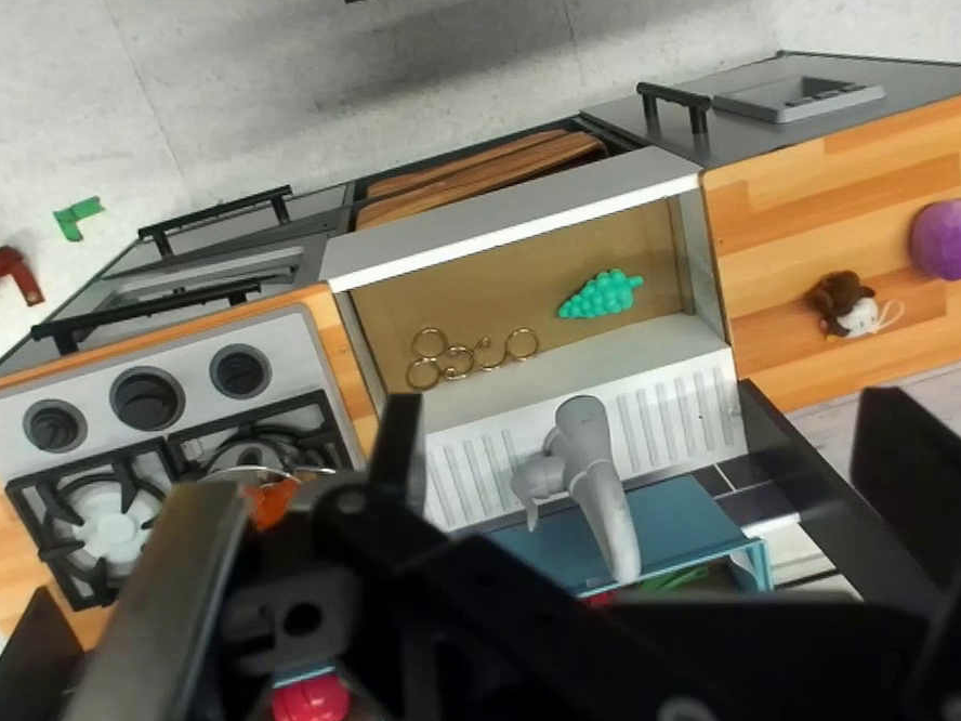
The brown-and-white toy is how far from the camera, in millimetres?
666 mm

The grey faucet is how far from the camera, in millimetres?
607 mm

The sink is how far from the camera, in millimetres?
746 mm

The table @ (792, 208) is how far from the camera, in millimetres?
675 mm

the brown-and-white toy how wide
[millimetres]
51 mm

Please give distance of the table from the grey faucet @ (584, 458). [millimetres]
282 mm

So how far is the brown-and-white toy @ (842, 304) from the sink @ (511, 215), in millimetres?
301 mm

